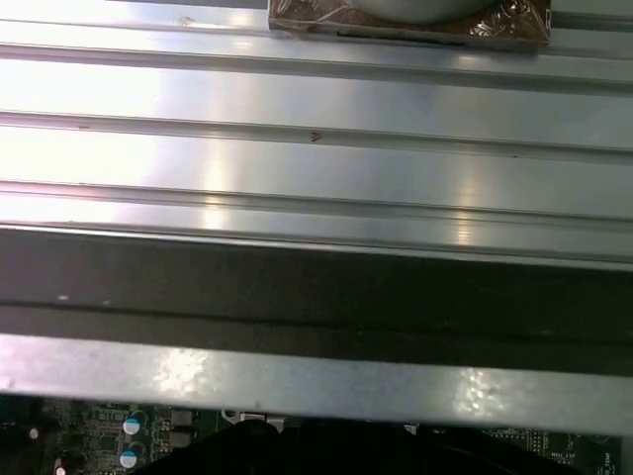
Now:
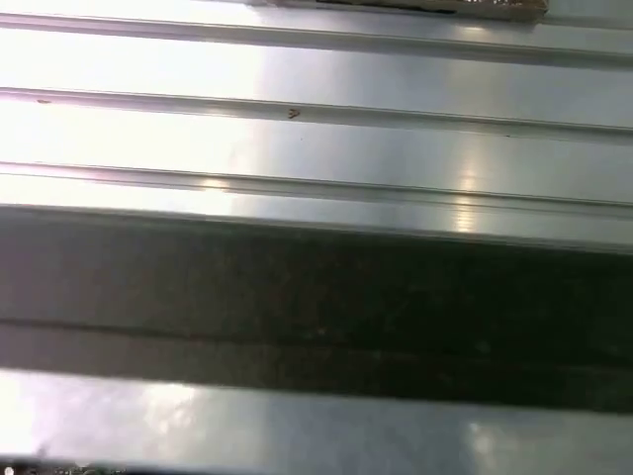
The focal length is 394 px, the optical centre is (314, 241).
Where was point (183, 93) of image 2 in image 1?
[212, 120]
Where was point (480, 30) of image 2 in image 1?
[488, 60]
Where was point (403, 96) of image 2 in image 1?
[417, 122]
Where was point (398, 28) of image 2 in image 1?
[411, 59]
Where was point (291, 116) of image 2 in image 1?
[313, 139]
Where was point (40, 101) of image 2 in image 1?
[77, 128]
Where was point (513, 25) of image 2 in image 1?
[519, 55]
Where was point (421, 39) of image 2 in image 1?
[434, 68]
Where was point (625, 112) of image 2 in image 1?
[624, 135]
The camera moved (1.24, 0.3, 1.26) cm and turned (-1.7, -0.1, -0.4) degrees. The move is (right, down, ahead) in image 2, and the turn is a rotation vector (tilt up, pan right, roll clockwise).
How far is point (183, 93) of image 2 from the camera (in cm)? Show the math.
In image 1: (212, 120)
Lens distortion: small
With the camera's turn undone = (212, 120) rotated by (1.7, 0.1, 0.4) degrees = (213, 106)
Parallax in x = 213 − 183 = 30 px
Pixels from centre = 213 − 314 = -101 px
Depth = (focal length × move right − pixels from centre × move ahead) ÷ parallax = (394 × 1.24 − (-101) × 1.26) ÷ 30 = (488.56 − (-127.26)) ÷ 30 = 615.82 ÷ 30 = 20.5 cm
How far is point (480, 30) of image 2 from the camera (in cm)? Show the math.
In image 1: (488, 60)
Lens distortion: small
With the camera's turn undone = (488, 60) rotated by (1.7, 0.1, 0.4) degrees = (493, 47)
Parallax in y = 47 − 30 = 17 px
Pixels from centre = 47 − 241 = -194 px
Depth = (focal length × move down − pixels from centre × move ahead) ÷ parallax = (394 × 0.3 − (-194) × 1.26) ÷ 17 = (118.2 − (-244.44)) ÷ 17 = 362.64 ÷ 17 = 21.3 cm
